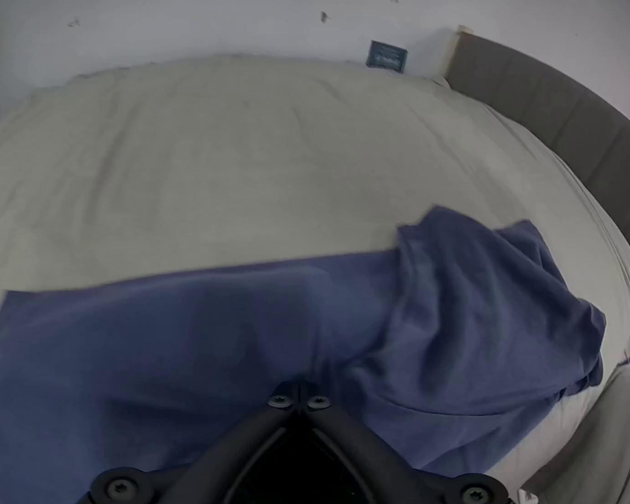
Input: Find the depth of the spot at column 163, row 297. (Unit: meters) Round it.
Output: ~0.13 m
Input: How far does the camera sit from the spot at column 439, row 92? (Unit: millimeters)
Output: ~546 mm
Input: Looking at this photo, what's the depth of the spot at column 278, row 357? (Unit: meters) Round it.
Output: ~0.12 m
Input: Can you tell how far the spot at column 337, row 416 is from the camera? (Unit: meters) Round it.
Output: ~0.07 m
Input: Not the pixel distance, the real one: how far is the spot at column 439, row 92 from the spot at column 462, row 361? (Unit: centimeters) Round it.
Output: ~68 cm
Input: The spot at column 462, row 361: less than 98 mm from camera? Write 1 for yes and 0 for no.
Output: 0
